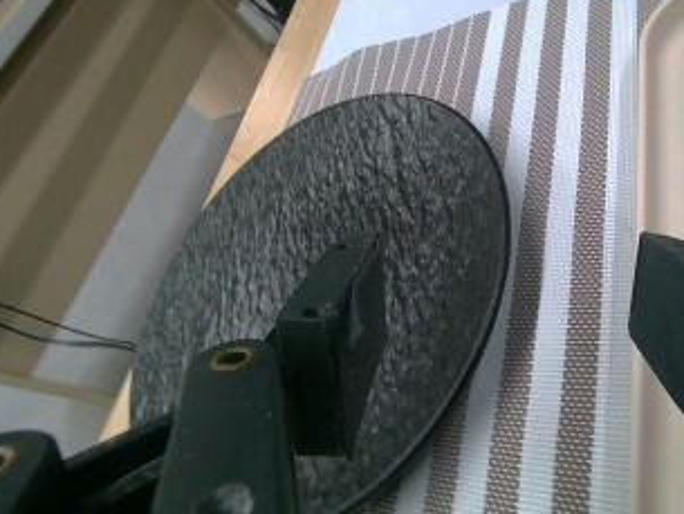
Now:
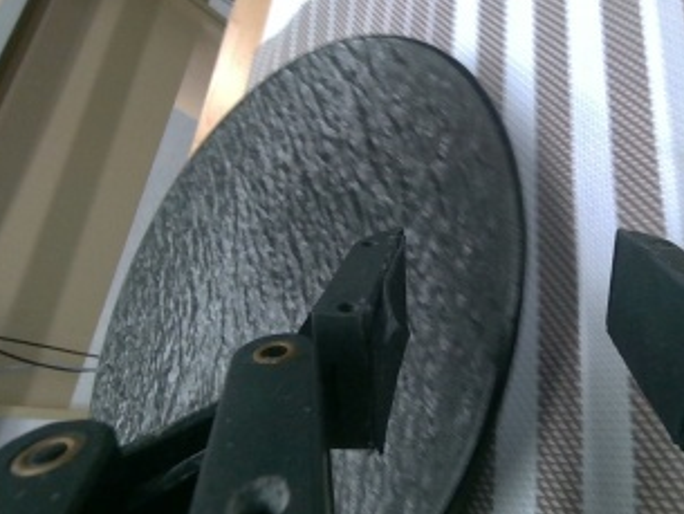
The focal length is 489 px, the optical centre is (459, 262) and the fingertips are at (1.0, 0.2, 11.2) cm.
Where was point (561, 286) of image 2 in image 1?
[528, 296]
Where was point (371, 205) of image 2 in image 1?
[396, 221]
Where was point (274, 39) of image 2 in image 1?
[323, 74]
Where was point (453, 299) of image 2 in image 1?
[452, 296]
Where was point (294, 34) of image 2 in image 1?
[343, 75]
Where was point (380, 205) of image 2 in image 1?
[403, 222]
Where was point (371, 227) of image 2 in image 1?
[393, 237]
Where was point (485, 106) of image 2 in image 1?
[492, 164]
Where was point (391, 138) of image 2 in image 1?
[418, 174]
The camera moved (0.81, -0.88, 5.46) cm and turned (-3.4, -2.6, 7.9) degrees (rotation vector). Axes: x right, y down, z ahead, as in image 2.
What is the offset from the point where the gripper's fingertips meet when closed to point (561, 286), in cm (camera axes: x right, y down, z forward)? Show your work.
In image 1: (528, 296)
Lens distortion: small
With the camera's turn undone = (528, 296) rotated by (3.4, 2.6, -7.9) degrees = (553, 256)
Parallax in y = 256 - 286 = -30 px
Pixels from centre = 256 - 262 = -6 px
Depth = (focal length * move down - pixels from centre * move ahead) / parallax = (489 * (-0.88) - (-6) * 5.46) / (-30) = (-430.32 - (-32.76)) / (-30) = -397.56 / (-30) = 13.3 cm
Right of the camera = (x - centre x) * depth / focal length = (561 - 459) * 13.3 / 489 = 2.8 cm
Down from the camera = (y - centre y) * depth / focal length = (286 - 262) * 13.3 / 489 = 0.7 cm
From the fingertips = (right, down, depth) - fingertips = (2.8, 0.7, 13.3) - (1.0, 0.2, 11.2) = (1.8, 0.5, 2.1) cm
Between the fingers? no
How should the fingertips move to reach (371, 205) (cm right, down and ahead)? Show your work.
In image 1: (396, 221)
Lens distortion: small
With the camera's turn undone = (396, 221) rotated by (3.4, 2.6, -7.9) degrees = (411, 200)
Parallax in x = 411 - 371 = 40 px
Pixels from centre = 411 - 459 = -48 px
Depth = (focal length * move right - pixels from centre * move ahead) / parallax = (489 * 0.81 - (-48) * 5.46) / 40 = (396.09 - (-262.08)) / 40 = 658.17 / 40 = 16.5 cm
Right of the camera = (x - centre x) * depth / focal length = (371 - 459) * 16.5 / 489 = -3.0 cm
Down from the camera = (y - centre y) * depth / focal length = (205 - 262) * 16.5 / 489 = -1.9 cm
From the fingertips = (right, down, depth) - fingertips = (-3.0, -1.9, 16.5) - (1.0, 0.2, 11.2) = (-4.0, -2.1, 5.3) cm
Between the fingers? no
